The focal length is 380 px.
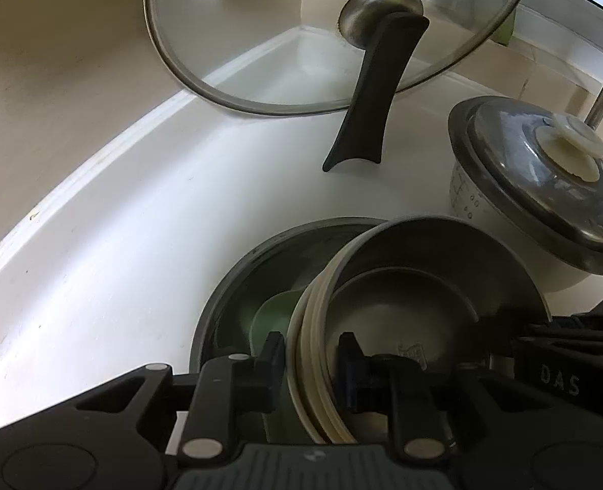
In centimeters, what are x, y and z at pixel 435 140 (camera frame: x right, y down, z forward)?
(14.6, -11.4, 38.6)

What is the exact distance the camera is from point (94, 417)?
0.065 m

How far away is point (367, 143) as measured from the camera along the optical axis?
323 millimetres

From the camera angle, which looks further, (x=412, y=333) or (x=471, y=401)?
(x=412, y=333)

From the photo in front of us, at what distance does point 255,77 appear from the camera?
0.366 meters

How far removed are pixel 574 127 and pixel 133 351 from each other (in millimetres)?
342

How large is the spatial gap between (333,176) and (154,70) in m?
0.177

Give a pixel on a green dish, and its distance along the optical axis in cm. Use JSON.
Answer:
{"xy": [272, 317], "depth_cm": 22.4}

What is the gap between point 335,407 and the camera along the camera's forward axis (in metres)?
0.109

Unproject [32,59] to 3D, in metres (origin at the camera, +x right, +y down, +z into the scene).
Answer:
(-0.153, -0.105, 0.156)

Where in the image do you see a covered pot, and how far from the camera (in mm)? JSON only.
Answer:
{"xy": [551, 190], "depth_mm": 210}

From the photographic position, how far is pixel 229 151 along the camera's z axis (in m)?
0.340

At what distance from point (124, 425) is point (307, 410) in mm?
68

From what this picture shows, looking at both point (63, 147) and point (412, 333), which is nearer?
point (412, 333)

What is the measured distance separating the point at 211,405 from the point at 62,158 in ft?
0.715

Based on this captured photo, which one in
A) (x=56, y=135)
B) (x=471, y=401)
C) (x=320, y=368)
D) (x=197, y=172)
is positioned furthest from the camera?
(x=197, y=172)

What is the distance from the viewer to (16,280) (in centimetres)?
19.6

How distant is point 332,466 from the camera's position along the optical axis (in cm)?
5.6

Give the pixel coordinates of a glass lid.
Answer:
(323, 17)

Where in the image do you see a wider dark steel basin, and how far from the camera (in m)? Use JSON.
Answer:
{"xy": [242, 276], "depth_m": 0.219}

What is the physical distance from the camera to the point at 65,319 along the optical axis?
223mm
